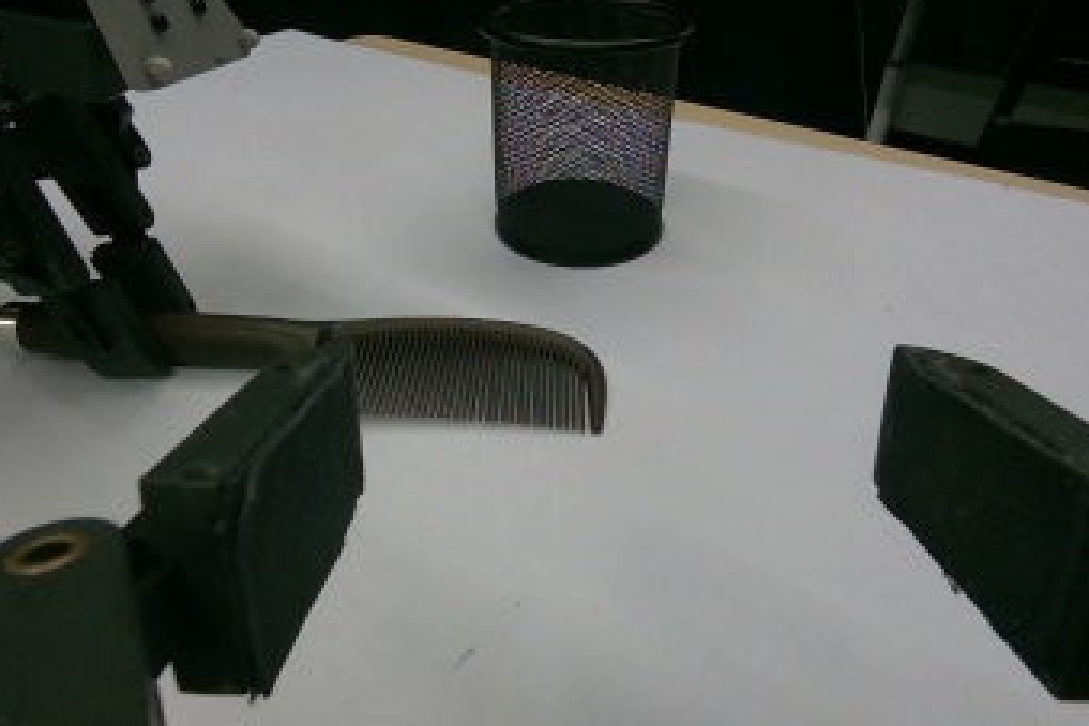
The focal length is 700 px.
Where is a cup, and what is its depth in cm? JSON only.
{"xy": [586, 46], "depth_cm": 25.5}
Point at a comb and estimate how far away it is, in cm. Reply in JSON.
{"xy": [451, 367], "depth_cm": 25.2}
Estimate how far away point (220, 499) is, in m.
0.062
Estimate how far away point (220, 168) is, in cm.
39.6
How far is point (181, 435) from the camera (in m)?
0.229
